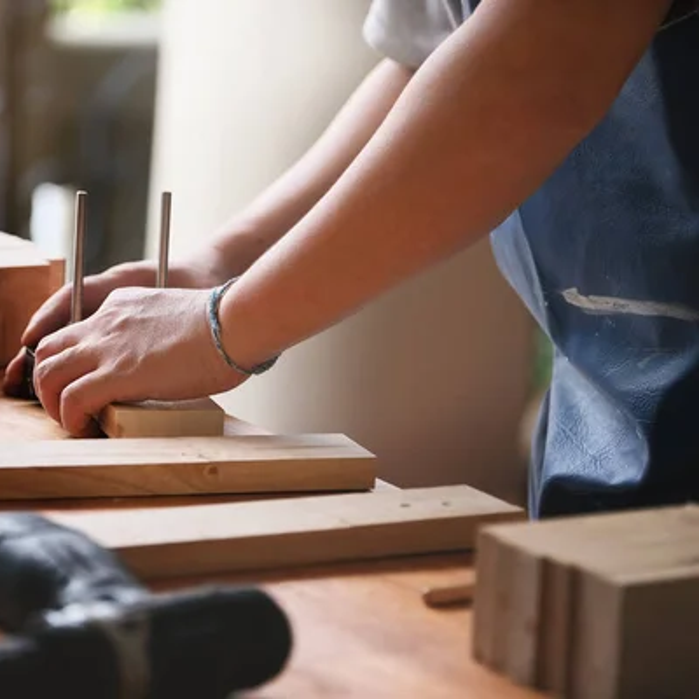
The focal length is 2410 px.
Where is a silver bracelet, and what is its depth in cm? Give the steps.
Location: (219, 332)
Edges: (212, 290), (252, 374)
Apparent span = √((252 − 212)² + (374 − 290)²) = 93 px
Real span ≈ 6.6 cm
Distance from the camera = focal length × real span / apparent span = 2410 × 6.6 / 93 = 171.0 cm
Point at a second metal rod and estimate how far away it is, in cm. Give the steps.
Location: (79, 259)
Edges: (76, 322), (81, 191)
Apparent span = √((81 − 76)² + (322 − 191)²) = 131 px
Real span ≈ 10.0 cm
Distance from the camera = focal length × real span / apparent span = 2410 × 10.0 / 131 = 184.0 cm
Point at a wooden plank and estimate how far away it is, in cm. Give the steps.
Location: (163, 418)
Edges: (98, 422), (224, 416)
Apparent span = √((224 − 98)² + (422 − 416)²) = 126 px
Real span ≈ 8.8 cm
Distance from the camera = focal length × real span / apparent span = 2410 × 8.8 / 126 = 168.3 cm
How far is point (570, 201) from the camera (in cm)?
176.4
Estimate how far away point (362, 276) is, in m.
1.617
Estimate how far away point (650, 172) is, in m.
1.698
